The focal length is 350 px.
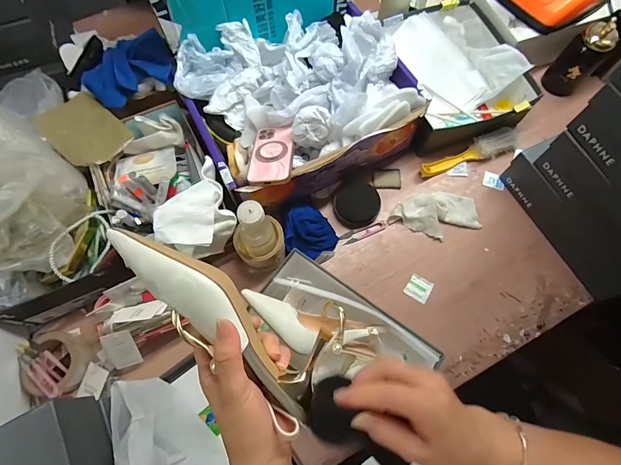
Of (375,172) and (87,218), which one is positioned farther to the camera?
(375,172)

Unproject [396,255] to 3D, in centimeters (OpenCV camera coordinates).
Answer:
(16.8, 4.6, 68.3)

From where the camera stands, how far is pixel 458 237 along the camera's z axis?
0.695 m

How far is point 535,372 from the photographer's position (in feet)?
3.739

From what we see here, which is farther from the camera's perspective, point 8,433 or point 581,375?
point 581,375

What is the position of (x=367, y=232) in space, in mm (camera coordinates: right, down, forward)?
(115, 0, 703)

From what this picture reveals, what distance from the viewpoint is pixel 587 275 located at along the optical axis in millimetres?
635

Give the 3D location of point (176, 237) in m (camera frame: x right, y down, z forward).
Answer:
(-0.217, 0.008, 0.568)

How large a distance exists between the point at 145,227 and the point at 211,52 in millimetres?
335

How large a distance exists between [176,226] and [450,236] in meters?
0.513

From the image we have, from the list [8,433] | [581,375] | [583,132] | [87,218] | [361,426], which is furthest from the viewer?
[581,375]

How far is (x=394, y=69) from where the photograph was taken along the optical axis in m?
0.653

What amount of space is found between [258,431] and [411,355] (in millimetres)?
404

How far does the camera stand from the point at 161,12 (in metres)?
0.569

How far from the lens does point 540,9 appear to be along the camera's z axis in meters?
0.719

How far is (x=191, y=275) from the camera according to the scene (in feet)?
0.936

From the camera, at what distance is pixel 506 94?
79.0 centimetres

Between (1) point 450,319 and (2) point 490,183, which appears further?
(2) point 490,183

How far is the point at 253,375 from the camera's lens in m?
0.288

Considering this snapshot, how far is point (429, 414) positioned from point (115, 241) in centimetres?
30.3

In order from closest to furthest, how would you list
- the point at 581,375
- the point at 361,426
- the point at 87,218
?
1. the point at 361,426
2. the point at 87,218
3. the point at 581,375

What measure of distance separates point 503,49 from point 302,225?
21.92 inches

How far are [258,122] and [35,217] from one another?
15.12 inches
